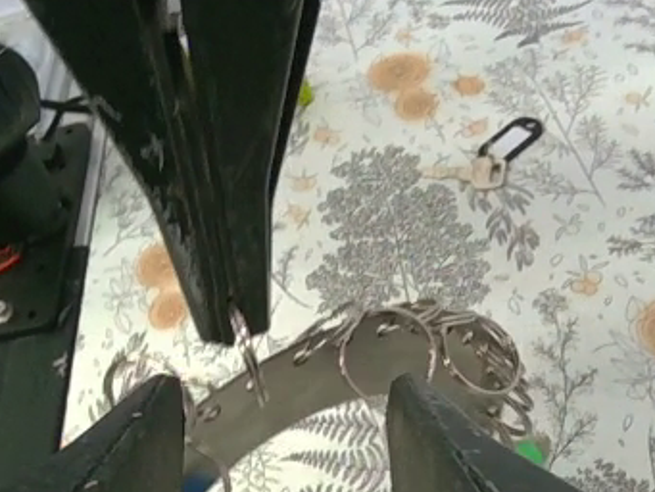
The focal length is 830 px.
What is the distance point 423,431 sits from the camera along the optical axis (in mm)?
111

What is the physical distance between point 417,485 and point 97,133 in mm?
578

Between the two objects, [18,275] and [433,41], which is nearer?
[18,275]

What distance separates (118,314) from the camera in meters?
0.51

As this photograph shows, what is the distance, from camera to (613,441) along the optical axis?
39.1cm

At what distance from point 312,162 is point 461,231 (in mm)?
123

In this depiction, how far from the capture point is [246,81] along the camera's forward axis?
0.444 ft

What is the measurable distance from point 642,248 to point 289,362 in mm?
203

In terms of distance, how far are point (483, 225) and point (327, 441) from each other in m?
0.16

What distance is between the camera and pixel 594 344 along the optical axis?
0.43 meters

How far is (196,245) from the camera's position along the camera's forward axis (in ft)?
0.51

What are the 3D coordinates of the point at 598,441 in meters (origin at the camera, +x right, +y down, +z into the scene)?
(0.127, 0.092, 0.393)

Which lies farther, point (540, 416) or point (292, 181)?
point (292, 181)

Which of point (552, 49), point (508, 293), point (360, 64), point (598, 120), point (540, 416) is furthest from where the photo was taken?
point (360, 64)

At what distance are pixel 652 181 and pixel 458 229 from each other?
4.50 inches

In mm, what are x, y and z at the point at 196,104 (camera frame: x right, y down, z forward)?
(-22, -23, 139)

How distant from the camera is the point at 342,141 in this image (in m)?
0.57

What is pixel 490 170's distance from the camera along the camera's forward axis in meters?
0.52

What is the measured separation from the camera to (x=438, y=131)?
1.834ft

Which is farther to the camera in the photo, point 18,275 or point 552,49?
point 552,49

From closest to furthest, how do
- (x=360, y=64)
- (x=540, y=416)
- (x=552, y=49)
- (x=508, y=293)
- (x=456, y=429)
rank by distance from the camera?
(x=456, y=429) < (x=540, y=416) < (x=508, y=293) < (x=552, y=49) < (x=360, y=64)

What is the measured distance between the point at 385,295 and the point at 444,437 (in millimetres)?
371

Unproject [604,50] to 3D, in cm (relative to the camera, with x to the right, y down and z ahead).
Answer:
(18.6, -13.1, 57.7)
